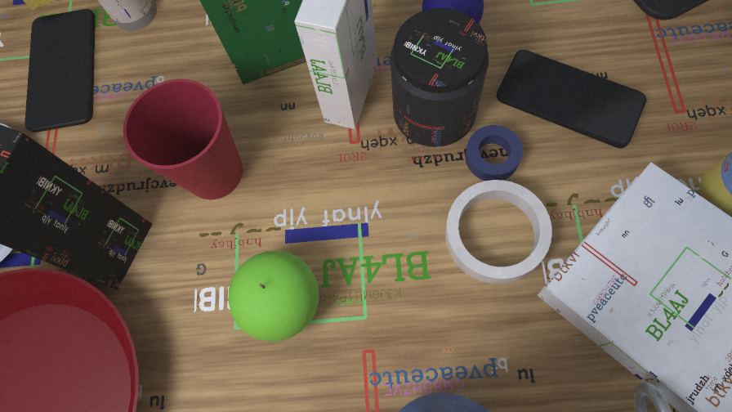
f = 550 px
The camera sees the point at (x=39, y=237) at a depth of 42.9 centimetres.
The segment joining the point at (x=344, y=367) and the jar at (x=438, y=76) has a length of 27.7 centimetres.
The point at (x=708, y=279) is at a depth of 47.9 centimetres.
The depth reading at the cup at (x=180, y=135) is 56.1 centimetres.
